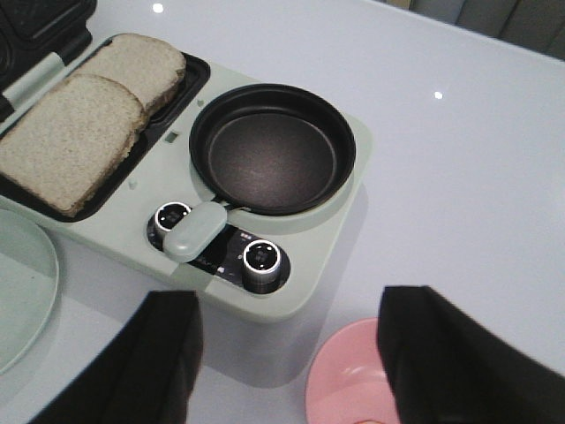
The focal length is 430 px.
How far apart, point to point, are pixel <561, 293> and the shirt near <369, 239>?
shirt not found

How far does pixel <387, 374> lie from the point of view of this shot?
approximately 9.8 cm

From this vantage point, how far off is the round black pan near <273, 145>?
approximately 45.5 cm

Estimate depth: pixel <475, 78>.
approximately 63.5 cm

